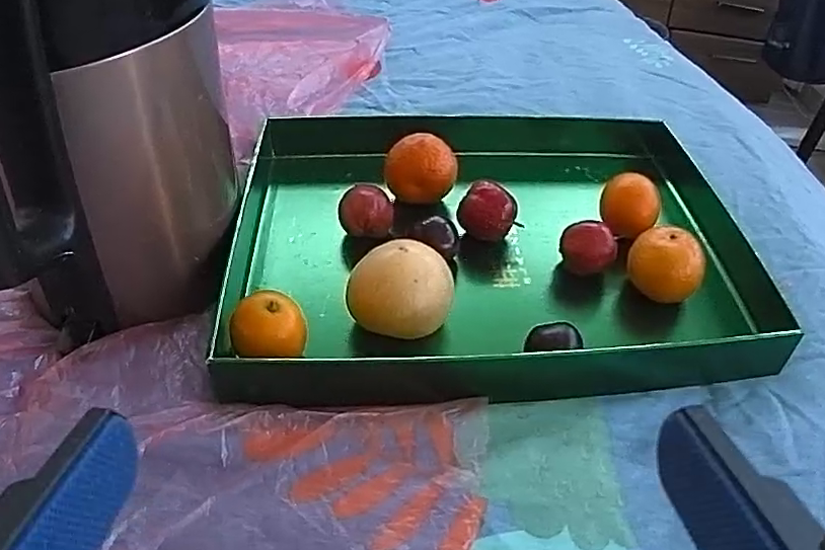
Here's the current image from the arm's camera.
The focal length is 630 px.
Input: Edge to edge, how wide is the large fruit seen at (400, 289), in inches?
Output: 2.0
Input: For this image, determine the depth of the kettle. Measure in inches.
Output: 7.9
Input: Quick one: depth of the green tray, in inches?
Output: 17.6
